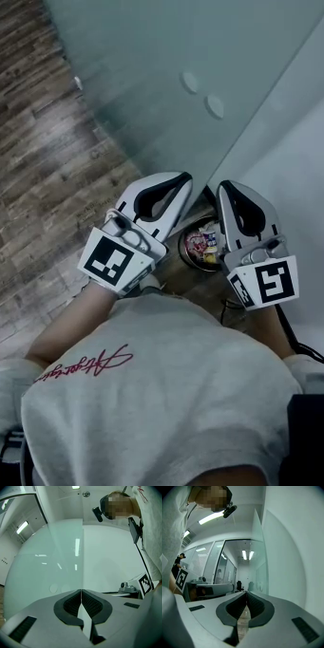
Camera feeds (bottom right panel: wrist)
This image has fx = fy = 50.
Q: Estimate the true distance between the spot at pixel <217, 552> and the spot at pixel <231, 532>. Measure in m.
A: roughly 0.922m
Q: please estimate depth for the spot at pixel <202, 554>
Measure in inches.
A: roughly 54.7in
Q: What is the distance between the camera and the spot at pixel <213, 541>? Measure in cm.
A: roughly 147.1cm
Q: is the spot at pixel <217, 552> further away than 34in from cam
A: yes
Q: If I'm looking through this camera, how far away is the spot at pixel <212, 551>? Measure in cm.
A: roughly 133.2cm
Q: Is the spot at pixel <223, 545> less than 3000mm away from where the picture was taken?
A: yes
